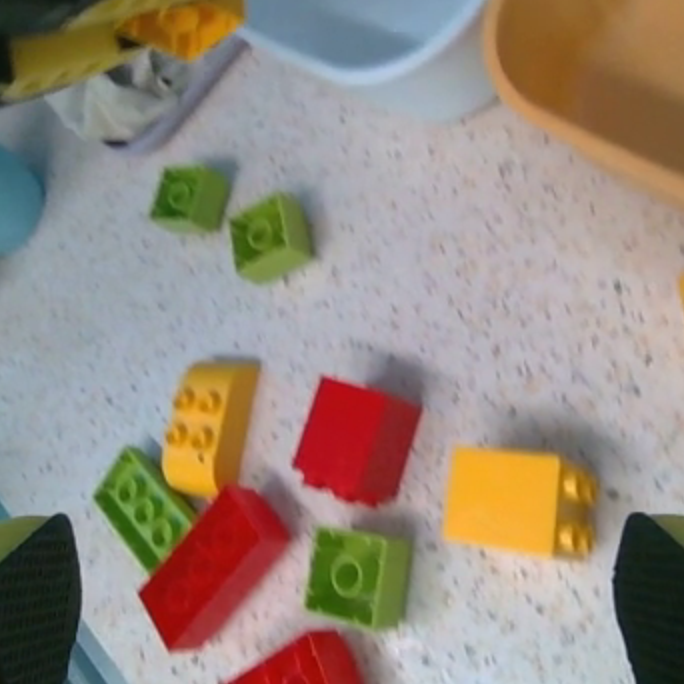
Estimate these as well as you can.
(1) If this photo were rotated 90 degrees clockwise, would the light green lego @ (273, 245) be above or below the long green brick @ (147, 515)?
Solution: below
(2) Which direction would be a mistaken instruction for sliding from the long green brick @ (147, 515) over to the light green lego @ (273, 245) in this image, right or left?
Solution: left
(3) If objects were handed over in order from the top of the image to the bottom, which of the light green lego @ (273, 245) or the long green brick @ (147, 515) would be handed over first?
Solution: the light green lego
